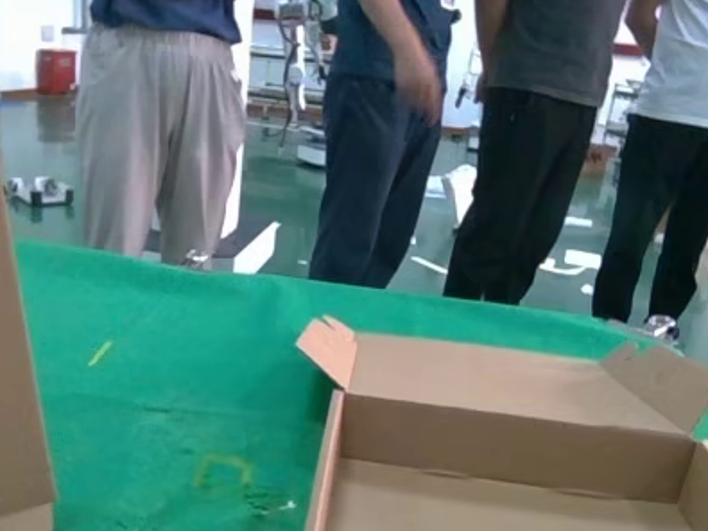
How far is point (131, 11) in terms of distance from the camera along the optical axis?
1353 millimetres

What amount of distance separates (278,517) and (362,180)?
52.95 inches

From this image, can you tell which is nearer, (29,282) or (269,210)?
(29,282)

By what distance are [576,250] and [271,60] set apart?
2.93m

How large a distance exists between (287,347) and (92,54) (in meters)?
1.02

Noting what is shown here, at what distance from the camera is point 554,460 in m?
0.49

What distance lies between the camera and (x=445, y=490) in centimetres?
47.3

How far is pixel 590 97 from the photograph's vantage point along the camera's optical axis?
1.78m

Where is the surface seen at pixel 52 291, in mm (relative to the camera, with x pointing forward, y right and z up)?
(723, -319, -27)

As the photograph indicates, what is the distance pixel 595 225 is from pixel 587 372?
3.87 meters

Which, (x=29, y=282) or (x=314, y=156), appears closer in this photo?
(x=29, y=282)

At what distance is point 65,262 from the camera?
0.80 meters

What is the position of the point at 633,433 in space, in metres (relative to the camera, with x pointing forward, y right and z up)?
(0.481, 0.188, -0.113)

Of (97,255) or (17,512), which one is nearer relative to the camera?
(17,512)

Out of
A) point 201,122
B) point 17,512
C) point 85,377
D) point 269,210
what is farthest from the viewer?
point 269,210

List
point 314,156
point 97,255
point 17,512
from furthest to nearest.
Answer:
point 314,156 > point 97,255 > point 17,512

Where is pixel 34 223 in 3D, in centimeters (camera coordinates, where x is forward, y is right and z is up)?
(316.1, -147.5, 19.5)

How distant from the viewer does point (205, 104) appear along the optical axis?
1.49 metres

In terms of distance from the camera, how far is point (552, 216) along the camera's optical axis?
193.7cm

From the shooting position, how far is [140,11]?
1.36 meters

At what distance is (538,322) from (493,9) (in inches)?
46.69

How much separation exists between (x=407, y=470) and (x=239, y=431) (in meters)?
0.13

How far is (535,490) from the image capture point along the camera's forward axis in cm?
48.7
